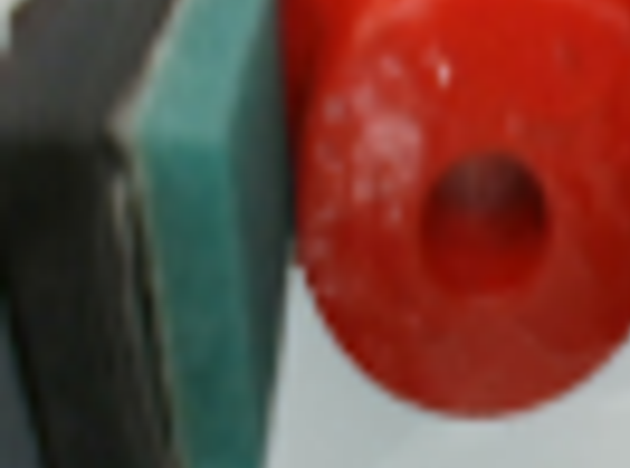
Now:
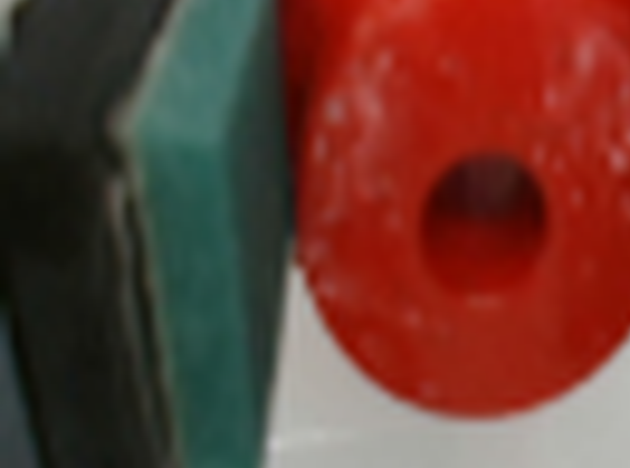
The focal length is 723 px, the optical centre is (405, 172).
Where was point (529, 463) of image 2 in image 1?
out of view
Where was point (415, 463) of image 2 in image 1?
out of view
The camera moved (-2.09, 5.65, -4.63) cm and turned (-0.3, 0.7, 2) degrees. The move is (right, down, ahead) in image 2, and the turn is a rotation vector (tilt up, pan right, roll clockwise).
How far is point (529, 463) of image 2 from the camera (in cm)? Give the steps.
Match in image 1: out of view, so can't triangulate
Depth: about 36.5 cm
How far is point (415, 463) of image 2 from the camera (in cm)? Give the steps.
Match in image 1: out of view, so can't triangulate
Depth: about 36.1 cm
